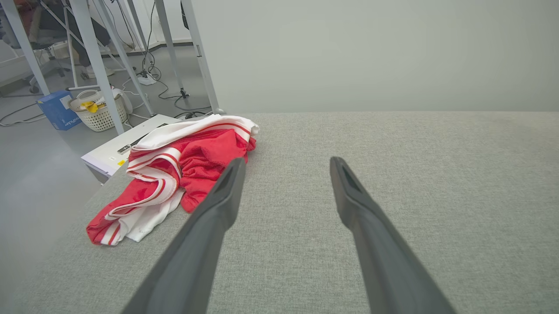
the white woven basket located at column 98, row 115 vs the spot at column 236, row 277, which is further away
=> the white woven basket located at column 98, row 115
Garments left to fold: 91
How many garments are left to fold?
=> 91 garments
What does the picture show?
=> A two-fingered gripper is held over a grey surface with a bunched-up red and white cloth item on its left side.
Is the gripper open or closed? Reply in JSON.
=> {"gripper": "open"}
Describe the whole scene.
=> Two dark gripper fingers reach over a grey, fabric-like surface, with a crumpled red and white cloth item near its left edge. A plain pale panel stands behind the surface. To the left, a blue box, a light basket, cables and metal legs are visible on or near the grey floor.
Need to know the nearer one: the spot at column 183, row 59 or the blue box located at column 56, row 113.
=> the blue box located at column 56, row 113
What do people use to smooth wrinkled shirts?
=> An iron
